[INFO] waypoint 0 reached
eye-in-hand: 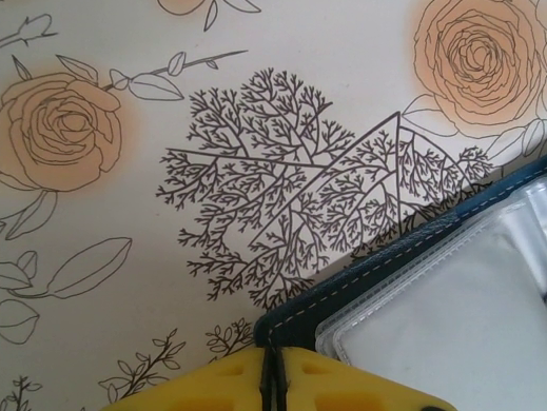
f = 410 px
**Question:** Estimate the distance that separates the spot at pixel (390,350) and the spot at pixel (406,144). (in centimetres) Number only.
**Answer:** 5

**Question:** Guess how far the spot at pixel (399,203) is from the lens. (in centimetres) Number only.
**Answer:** 10

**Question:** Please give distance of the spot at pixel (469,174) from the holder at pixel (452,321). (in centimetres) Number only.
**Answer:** 4

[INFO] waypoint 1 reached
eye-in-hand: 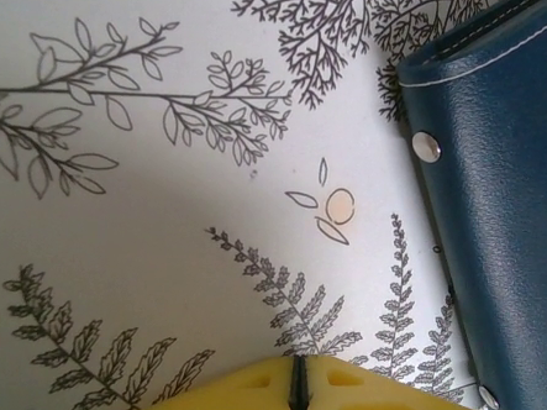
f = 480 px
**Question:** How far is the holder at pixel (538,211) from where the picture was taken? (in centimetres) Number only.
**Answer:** 10

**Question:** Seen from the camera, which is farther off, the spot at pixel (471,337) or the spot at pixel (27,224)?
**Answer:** spot at pixel (471,337)

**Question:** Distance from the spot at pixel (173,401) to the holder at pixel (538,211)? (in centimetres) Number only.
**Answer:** 8

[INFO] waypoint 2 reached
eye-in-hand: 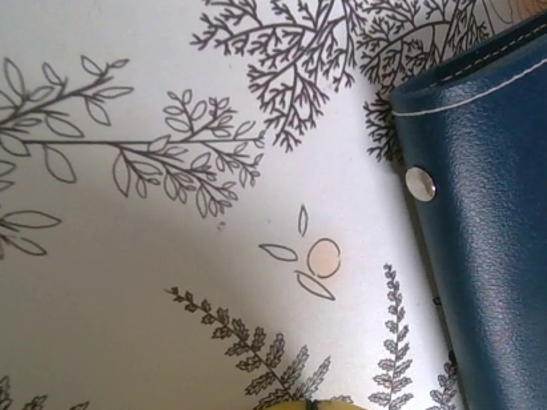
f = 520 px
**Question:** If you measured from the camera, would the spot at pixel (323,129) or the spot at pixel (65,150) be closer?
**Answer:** spot at pixel (65,150)

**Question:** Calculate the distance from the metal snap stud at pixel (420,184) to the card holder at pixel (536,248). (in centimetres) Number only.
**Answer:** 3

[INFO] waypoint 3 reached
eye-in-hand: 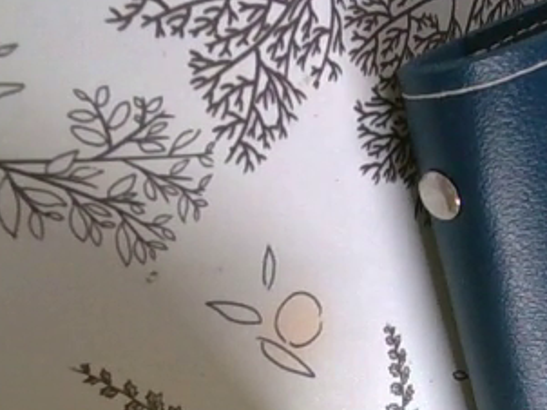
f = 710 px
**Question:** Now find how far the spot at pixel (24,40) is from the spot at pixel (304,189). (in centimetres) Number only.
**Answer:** 4

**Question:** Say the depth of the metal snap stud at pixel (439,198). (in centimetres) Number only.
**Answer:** 9

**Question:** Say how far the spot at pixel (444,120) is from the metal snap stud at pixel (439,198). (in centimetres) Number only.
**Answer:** 1

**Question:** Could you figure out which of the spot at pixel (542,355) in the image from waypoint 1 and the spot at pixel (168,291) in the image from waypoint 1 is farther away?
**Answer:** spot at pixel (542,355) in the image from waypoint 1

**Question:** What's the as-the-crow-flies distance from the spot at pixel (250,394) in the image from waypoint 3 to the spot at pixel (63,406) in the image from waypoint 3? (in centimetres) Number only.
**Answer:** 2

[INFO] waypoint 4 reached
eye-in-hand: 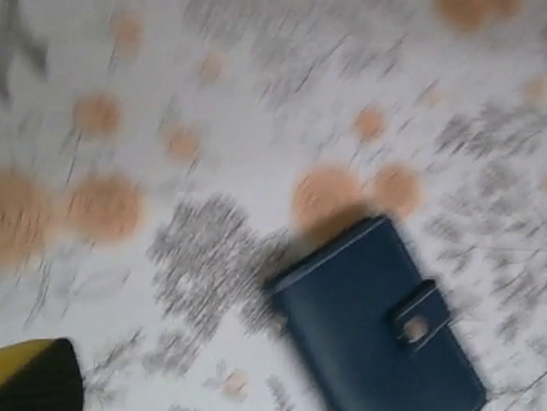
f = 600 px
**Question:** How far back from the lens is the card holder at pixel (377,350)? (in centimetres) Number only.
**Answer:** 27

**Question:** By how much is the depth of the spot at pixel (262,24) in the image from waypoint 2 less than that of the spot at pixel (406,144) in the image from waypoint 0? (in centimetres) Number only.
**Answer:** 2

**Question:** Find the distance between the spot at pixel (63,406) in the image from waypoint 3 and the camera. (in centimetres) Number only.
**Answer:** 7

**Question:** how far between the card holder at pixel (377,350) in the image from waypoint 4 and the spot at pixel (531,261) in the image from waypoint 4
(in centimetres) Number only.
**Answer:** 13

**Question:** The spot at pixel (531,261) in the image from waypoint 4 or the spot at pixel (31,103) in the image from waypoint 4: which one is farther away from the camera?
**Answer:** spot at pixel (531,261) in the image from waypoint 4

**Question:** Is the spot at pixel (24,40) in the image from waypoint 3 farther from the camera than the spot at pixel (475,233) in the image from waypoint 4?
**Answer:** no

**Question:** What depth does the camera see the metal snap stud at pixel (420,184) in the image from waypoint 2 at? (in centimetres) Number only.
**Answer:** 9

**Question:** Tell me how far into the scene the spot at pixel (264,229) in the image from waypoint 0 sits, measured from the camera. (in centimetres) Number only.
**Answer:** 10

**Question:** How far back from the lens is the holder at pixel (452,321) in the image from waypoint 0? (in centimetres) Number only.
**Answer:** 10

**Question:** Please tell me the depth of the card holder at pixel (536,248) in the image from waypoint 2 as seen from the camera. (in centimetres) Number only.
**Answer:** 10

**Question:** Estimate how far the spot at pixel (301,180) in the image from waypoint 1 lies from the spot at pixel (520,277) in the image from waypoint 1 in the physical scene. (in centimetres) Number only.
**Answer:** 6

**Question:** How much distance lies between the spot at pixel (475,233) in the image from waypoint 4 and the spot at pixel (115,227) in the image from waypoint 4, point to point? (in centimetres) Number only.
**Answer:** 20

